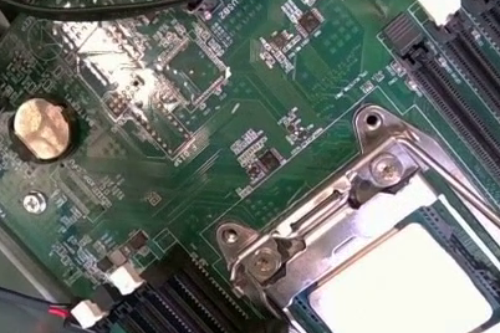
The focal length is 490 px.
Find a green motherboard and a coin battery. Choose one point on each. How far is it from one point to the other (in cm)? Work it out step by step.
Green motherboard: at (200, 138), depth ≈ 15.5 cm
Coin battery: at (39, 131), depth ≈ 16.0 cm
Gap across the image ≈ 5.3 cm
Depth gap = 16.0 - 15.5 = 0.5 cm
Total distance = √(gap across the image² + depth gap²) = √(5.3² + 0.5²) = 5.3 cm
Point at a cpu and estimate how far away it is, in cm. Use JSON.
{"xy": [408, 295], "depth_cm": 14.7}
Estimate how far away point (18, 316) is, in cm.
16.2
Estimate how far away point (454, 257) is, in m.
0.142
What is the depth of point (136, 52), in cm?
15.1
